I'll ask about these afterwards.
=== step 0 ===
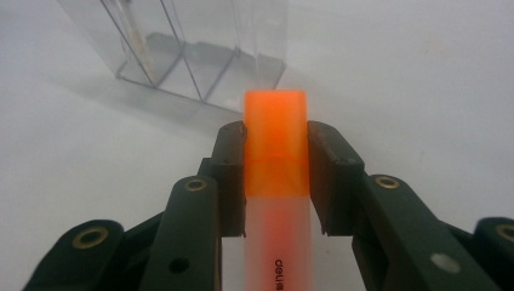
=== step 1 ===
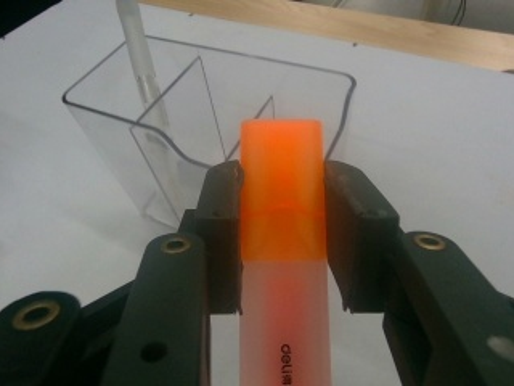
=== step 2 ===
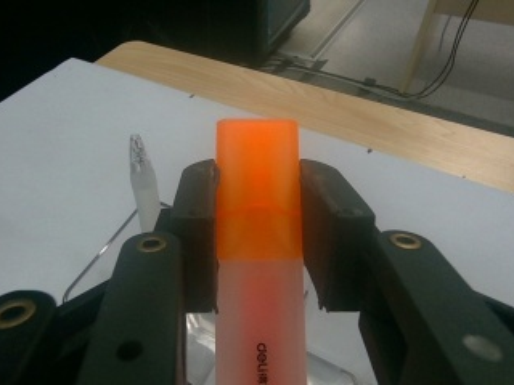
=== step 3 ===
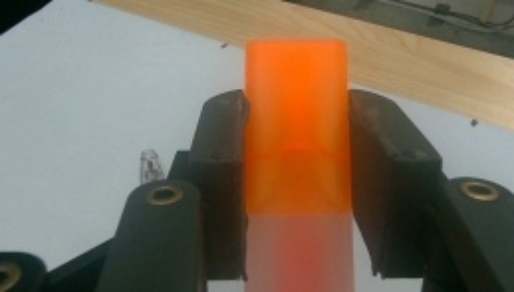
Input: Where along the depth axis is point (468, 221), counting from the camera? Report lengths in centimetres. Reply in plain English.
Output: Along the camera's viewing axis, point (468, 221) is 6.6 centimeters out.
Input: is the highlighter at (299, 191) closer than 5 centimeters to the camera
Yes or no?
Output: no
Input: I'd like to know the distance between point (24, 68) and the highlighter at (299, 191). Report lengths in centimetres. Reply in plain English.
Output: As the crow flies, point (24, 68) to the highlighter at (299, 191) is 34.7 centimeters.
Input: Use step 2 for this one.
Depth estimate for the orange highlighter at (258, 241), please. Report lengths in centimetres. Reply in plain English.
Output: The z-distance from the camera to the orange highlighter at (258, 241) is 9.8 centimeters.
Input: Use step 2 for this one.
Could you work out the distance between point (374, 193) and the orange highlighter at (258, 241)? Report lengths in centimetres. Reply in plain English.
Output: The straight-line distance between point (374, 193) and the orange highlighter at (258, 241) is 22.3 centimeters.
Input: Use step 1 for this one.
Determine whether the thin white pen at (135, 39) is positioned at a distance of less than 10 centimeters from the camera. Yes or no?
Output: no
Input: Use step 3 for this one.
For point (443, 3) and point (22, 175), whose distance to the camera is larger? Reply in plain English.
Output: Comparing point (443, 3) with point (22, 175), the object at greater depth is point (443, 3).
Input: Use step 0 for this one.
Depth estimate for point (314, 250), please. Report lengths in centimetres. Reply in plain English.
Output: Along the camera's viewing axis, point (314, 250) is 13.4 centimeters out.
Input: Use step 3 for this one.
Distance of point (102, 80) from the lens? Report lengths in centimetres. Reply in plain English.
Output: Point (102, 80) appears at a camera distance of 34.7 centimeters.
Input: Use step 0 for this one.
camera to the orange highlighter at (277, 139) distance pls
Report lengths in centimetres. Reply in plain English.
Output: The orange highlighter at (277, 139) appears at a camera distance of 9.9 centimeters.
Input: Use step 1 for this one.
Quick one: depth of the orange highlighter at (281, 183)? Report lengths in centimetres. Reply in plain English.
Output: In camera coordinates, the orange highlighter at (281, 183) has a depth of 10.0 centimeters.
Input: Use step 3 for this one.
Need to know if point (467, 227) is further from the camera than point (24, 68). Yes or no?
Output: no
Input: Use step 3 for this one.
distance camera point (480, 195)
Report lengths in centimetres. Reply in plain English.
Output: The depth of point (480, 195) is 7.2 centimeters.
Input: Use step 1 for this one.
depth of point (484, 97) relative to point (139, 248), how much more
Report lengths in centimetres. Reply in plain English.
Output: The distance from the camera to point (484, 97) exceeds that to point (139, 248) by 5.6 centimeters.
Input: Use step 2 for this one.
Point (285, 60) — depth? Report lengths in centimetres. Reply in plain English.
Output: In camera coordinates, point (285, 60) has a depth of 172.4 centimeters.
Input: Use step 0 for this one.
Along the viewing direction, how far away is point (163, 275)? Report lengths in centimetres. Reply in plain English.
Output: Point (163, 275) has a depth from the camera of 4.7 centimeters.
